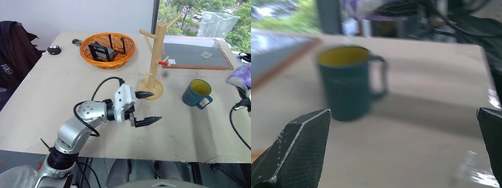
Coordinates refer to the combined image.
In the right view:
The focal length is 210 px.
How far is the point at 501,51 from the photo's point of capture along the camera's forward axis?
827 millimetres

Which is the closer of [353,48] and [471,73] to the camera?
[353,48]

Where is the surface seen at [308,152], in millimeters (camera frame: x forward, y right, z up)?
(74, -24, -20)

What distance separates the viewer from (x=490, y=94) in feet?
1.196

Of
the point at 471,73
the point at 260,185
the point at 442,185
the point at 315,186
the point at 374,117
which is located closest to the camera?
the point at 260,185

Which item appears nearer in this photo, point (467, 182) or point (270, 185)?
point (270, 185)

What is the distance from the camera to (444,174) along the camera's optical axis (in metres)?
0.233

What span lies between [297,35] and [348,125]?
18.24 inches

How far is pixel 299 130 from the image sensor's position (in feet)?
0.230

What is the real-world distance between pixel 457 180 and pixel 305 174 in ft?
0.669

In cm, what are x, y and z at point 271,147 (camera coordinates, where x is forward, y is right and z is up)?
(6.6, -3.3, -1.7)

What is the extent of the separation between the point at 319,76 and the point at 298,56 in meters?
0.275

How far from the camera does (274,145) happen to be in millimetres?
67

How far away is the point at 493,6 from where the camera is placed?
0.285 metres

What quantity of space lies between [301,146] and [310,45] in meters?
0.567

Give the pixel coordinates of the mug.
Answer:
[347,81]

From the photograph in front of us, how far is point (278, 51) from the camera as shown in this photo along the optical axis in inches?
22.11

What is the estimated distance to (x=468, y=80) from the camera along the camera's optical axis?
41.0cm
